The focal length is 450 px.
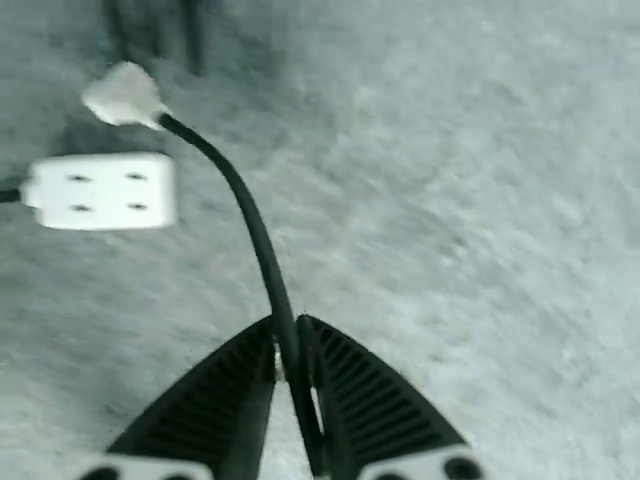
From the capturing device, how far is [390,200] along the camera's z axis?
206mm

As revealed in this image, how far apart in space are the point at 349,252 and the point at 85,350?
12.8 cm

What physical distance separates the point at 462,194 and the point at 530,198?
34 mm

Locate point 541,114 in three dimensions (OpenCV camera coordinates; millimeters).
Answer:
(96, -58, 208)

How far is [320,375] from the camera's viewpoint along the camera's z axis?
0.107 metres

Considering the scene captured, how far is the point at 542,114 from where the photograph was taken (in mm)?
208

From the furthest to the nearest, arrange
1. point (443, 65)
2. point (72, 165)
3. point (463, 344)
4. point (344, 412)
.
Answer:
1. point (463, 344)
2. point (443, 65)
3. point (72, 165)
4. point (344, 412)

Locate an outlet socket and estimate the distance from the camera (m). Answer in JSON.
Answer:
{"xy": [100, 191], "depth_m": 0.178}

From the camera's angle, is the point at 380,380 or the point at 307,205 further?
the point at 307,205

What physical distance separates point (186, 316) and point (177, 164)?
0.069m

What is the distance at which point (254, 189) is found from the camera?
0.654 feet

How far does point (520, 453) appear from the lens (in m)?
0.235

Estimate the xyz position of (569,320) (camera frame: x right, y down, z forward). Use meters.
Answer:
(0.119, 0.040, 0.227)

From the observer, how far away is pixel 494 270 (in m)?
0.217

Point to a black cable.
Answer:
(257, 231)

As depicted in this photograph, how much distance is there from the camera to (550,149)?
0.692 feet

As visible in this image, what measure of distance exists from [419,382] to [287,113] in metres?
0.143

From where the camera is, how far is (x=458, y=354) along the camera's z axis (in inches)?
8.77
